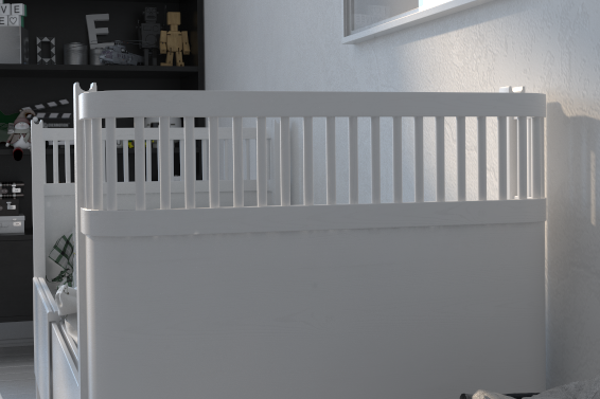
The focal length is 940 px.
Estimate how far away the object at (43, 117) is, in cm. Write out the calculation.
Opposite edges: (12, 131), (72, 115)
Real size ≈ 23.7 cm
Size in pixels = √((72 − 12)² + (131 − 115)²) = 62 px
Distance = focal length × real size ÷ size in pixels = 940 × 23.7 ÷ 62 = 359.3 cm
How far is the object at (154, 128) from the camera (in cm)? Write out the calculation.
Opposite edges: (145, 131), (183, 131)
Real size ≈ 14.5 cm
Size in pixels = 183 − 145 = 38 px
Distance = focal length × real size ÷ size in pixels = 940 × 14.5 ÷ 38 = 358.7 cm
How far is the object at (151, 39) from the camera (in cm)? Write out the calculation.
Opposite edges: (150, 5), (145, 65)
Real size ≈ 23.4 cm
Size in pixels = √((150 − 145)² + (65 − 5)²) = 60 px
Distance = focal length × real size ÷ size in pixels = 940 × 23.4 ÷ 60 = 366.6 cm
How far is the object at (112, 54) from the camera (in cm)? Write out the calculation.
Opposite edges: (64, 51), (149, 51)
Real size ≈ 32.0 cm
Size in pixels = 149 − 64 = 85 px
Distance = focal length × real size ÷ size in pixels = 940 × 32.0 ÷ 85 = 353.9 cm
